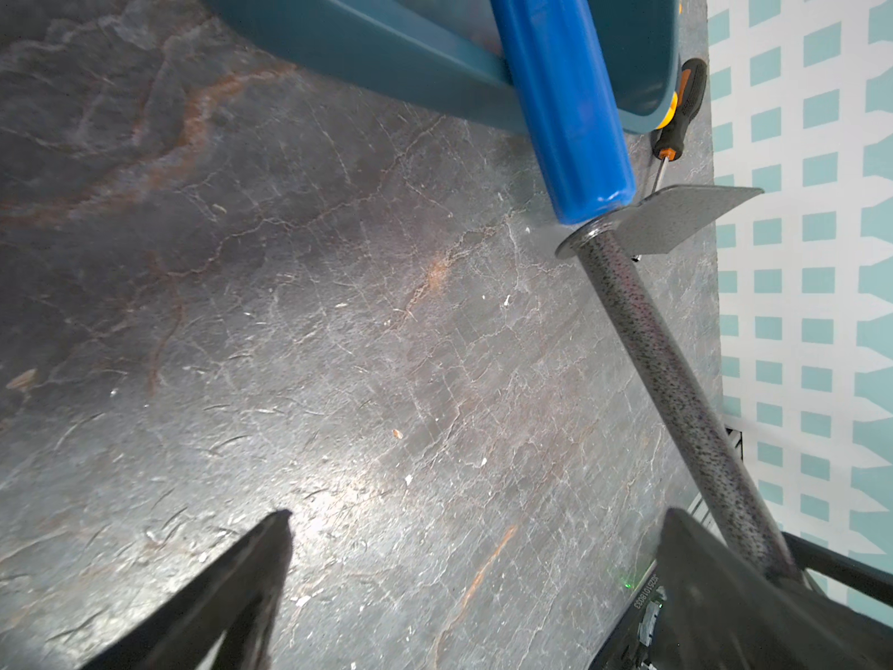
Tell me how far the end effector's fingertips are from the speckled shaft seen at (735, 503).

13.9 cm.

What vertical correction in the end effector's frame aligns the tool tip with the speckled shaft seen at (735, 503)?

Down: 5.4 cm.

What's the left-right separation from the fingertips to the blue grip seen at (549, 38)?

Right: 2.3 cm.

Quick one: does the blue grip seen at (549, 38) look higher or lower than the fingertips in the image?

Higher.

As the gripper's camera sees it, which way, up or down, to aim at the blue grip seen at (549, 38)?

Up.

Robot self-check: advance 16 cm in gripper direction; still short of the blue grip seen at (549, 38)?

Nope.

